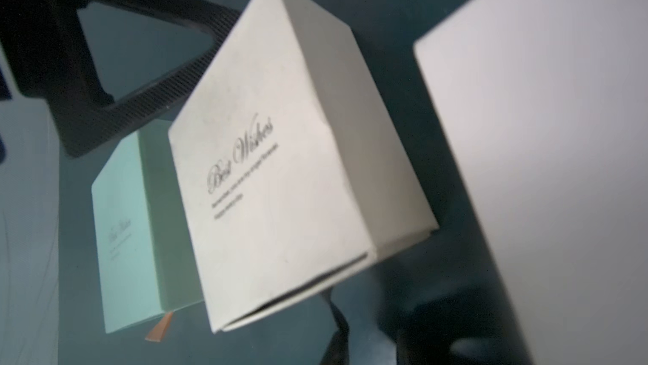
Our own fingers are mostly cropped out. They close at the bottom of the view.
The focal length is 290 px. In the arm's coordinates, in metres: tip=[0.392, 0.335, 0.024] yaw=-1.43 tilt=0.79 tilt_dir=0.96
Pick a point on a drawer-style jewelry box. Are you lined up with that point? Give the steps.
Drawer-style jewelry box: at (286, 184)
Where the gripper would land if lowered straight down: (393, 340)
Offset right in the image ~ -0.012 m
Offset up in the image ~ 0.051 m
Image right, in the arm's axes = (cos(yaw), sin(yaw)) = (cos(-1.43), sin(-1.43)) = (0.140, -0.990)
Image up, in the arm's axes = (-sin(yaw), cos(yaw)) = (0.990, 0.140)
Move = offset right * image right + offset up * image up = -0.012 * (0.140, -0.990) + 0.051 * (0.990, 0.140) = (0.049, 0.019) m
Target = tip + move = (0.392, 0.335) + (0.049, 0.019) = (0.441, 0.354) m
Distance to move = sqrt(0.049**2 + 0.019**2) = 0.053 m
Lined up (within 0.02 m)? 0.053 >= 0.02, so no
